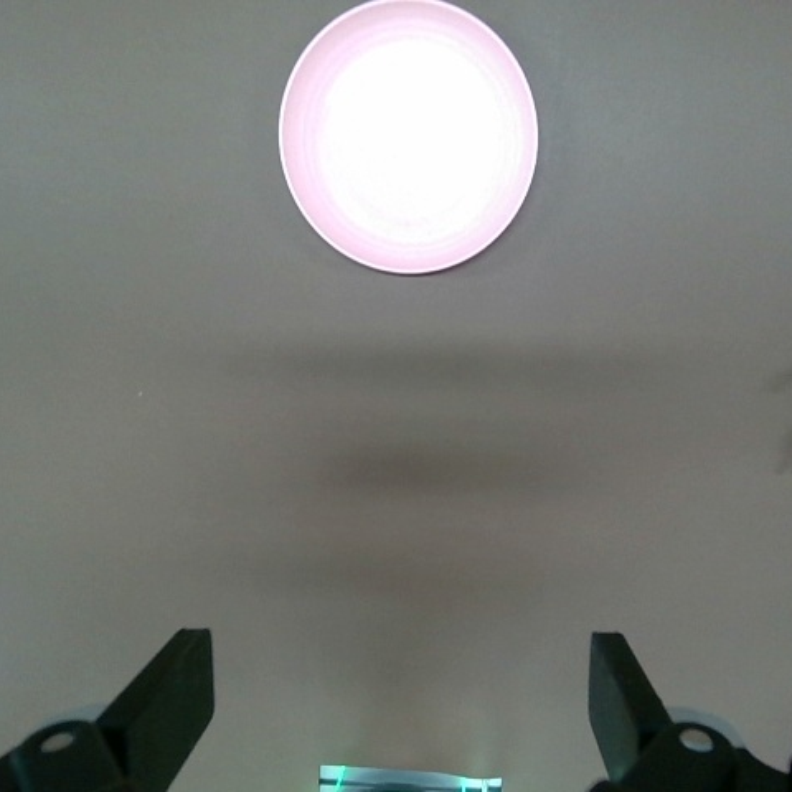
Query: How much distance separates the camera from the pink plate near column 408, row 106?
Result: ~48.9 centimeters.
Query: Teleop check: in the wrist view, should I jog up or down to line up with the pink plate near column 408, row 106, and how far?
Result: 26.1 centimeters up.
